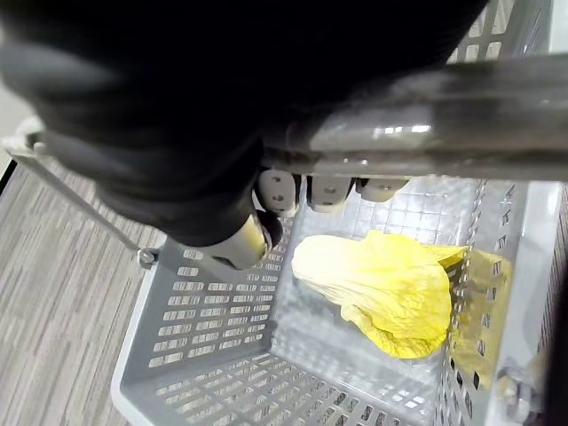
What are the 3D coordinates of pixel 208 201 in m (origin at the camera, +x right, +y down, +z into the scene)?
(-0.017, -0.005, 0.066)

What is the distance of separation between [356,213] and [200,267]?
8.01 inches

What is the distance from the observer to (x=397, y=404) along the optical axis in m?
0.288

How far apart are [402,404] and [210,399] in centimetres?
20.3

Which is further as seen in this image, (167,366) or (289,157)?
(167,366)

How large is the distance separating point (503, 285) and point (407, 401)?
238 millimetres

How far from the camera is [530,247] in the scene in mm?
108

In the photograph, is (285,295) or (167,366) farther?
(285,295)

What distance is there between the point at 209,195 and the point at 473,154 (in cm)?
5.5

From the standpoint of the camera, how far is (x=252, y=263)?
10.7 cm

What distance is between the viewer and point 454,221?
0.982ft

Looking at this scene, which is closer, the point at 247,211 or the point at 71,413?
the point at 247,211

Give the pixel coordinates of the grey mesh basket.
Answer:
[205,355]

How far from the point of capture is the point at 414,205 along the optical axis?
314 millimetres

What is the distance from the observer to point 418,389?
28.8 centimetres

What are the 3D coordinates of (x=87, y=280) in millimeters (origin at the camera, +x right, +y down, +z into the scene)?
(-638, 194, 899)

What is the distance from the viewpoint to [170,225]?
0.071 meters

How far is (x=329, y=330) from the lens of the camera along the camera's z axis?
0.344 m
